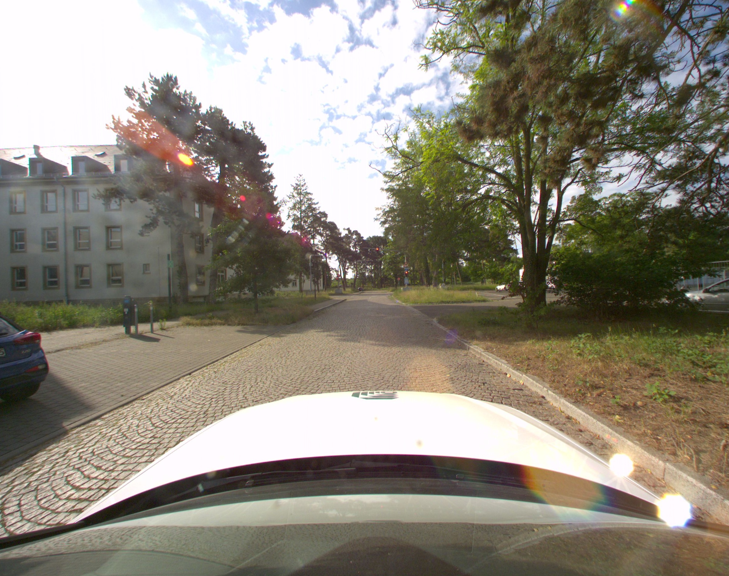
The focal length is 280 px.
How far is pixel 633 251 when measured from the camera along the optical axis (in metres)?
7.78

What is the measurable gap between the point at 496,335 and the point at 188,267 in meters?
30.1

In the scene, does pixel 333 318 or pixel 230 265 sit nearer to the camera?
pixel 333 318

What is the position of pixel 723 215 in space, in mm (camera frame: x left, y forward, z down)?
(-8803, 6610, -1748)

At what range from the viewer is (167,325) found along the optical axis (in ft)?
42.8

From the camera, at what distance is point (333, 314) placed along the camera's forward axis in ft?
52.8

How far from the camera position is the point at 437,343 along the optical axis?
24.0 feet

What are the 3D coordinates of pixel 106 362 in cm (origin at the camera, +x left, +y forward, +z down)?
(603, 666, 173)

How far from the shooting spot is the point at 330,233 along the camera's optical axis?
5862 centimetres

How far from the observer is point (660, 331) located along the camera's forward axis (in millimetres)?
5768

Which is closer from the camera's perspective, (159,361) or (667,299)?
(159,361)

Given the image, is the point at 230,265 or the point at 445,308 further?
the point at 445,308

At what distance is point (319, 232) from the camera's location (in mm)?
66848

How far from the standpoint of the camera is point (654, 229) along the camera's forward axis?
22.8 feet

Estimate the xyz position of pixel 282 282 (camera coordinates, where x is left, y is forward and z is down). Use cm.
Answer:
(455, 1558, -28)

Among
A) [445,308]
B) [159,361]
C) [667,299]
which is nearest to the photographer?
[159,361]

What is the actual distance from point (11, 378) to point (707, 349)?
1059 cm

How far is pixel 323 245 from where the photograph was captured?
66.5 metres

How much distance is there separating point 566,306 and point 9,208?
146ft

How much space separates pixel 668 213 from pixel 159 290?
32.7m

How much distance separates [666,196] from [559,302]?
12.4 feet

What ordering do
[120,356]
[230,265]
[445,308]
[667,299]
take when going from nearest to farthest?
[120,356] → [667,299] → [230,265] → [445,308]

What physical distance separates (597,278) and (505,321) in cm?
287
